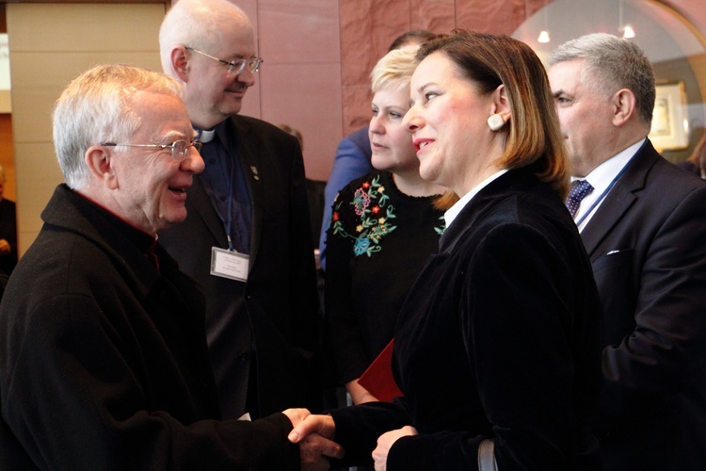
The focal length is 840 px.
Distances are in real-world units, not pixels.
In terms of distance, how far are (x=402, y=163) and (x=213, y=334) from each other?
0.87 meters

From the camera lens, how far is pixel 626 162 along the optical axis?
2562 mm

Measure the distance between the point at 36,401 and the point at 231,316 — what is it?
3.77 feet

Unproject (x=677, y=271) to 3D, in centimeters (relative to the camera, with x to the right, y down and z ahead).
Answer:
(86, 10, 225)

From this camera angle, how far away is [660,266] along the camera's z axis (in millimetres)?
2271

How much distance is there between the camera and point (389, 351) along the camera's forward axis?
212 cm

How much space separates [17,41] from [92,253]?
482 centimetres

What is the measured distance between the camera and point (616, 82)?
261 centimetres

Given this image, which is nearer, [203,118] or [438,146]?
[438,146]

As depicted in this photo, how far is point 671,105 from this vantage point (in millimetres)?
5844

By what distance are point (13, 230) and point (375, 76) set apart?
155 inches

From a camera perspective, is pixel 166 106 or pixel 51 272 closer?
pixel 51 272

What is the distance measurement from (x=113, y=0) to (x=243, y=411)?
4112 millimetres

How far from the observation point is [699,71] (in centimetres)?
584

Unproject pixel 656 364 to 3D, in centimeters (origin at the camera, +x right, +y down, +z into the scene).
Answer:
(79, 33, 220)

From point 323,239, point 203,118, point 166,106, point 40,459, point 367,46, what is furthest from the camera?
point 367,46

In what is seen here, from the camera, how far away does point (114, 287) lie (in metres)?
1.78

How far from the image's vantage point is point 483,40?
6.09 feet

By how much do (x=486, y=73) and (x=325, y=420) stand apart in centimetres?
100

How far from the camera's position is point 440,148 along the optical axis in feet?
6.03

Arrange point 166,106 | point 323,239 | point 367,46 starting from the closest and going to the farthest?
1. point 166,106
2. point 323,239
3. point 367,46

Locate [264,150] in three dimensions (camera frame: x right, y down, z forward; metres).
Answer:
(-0.32, -0.31, 3.06)

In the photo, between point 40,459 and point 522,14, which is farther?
point 522,14
